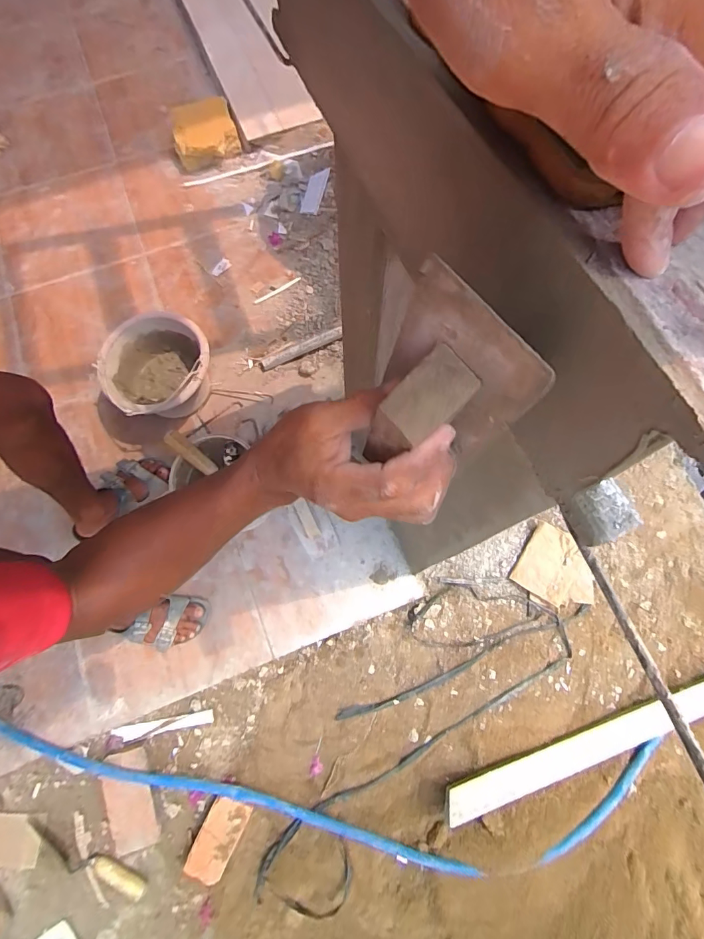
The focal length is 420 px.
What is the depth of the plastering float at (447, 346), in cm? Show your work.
Edges: (500, 317), (363, 456)
True span ≈ 9.8 cm
Span in the image = √((500 - 363)² + (456 - 317)²) = 195 px
Depth = focal length · true span / span in the image = 420 · 9.8 / 195 = 21.1 cm
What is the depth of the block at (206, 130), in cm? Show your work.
Edges: (192, 101), (214, 165)
True span ≈ 20.8 cm
Span in the image = √((214 - 192)² + (165 - 101)²) = 68 px
Depth = focal length · true span / span in the image = 420 · 20.8 / 68 = 128.5 cm
